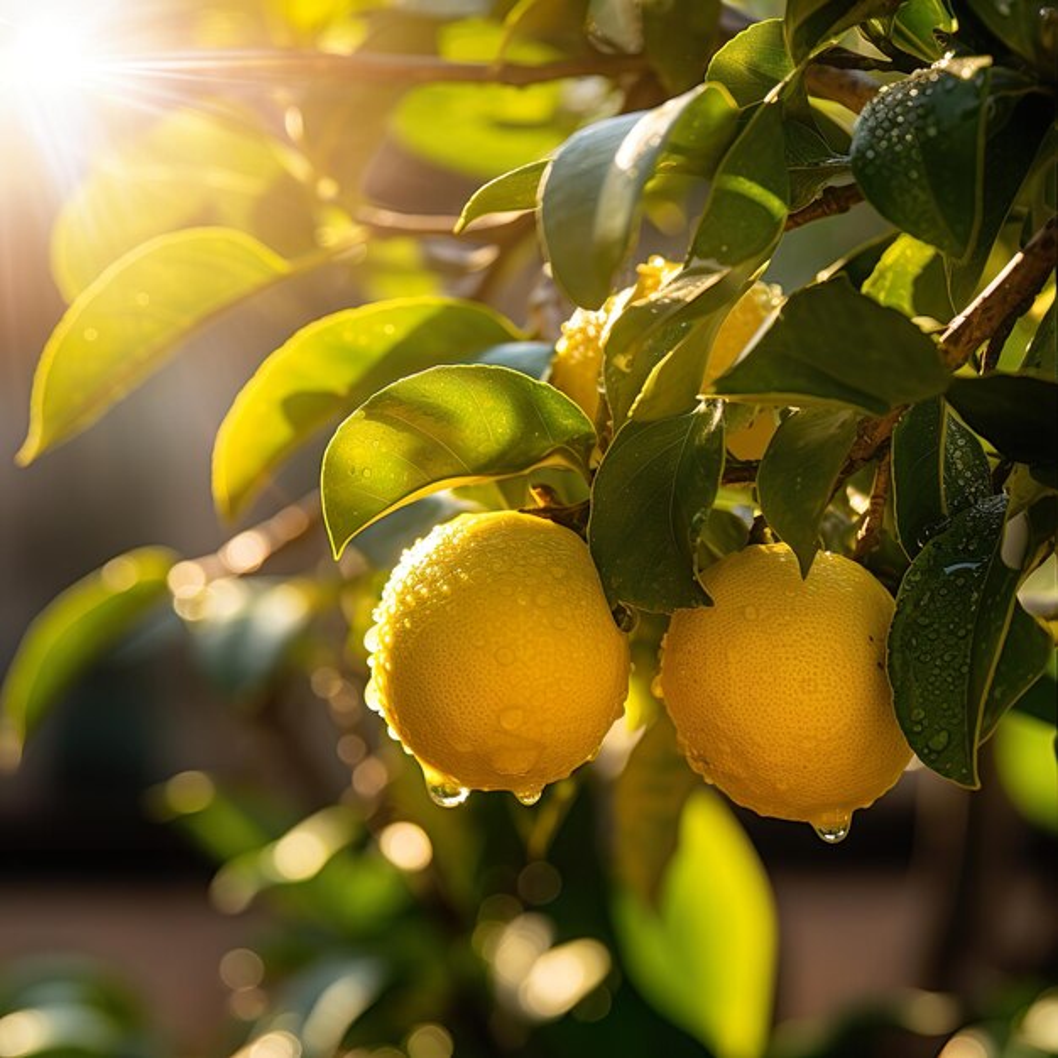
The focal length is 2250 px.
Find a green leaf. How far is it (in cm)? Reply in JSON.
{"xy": [338, 379], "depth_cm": 61.9}
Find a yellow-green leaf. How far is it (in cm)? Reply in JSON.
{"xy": [139, 323], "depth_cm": 67.6}
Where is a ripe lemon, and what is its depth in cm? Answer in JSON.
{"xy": [496, 654], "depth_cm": 48.2}
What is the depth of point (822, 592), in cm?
48.5
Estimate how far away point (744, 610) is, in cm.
48.6
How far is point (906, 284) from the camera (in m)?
0.525
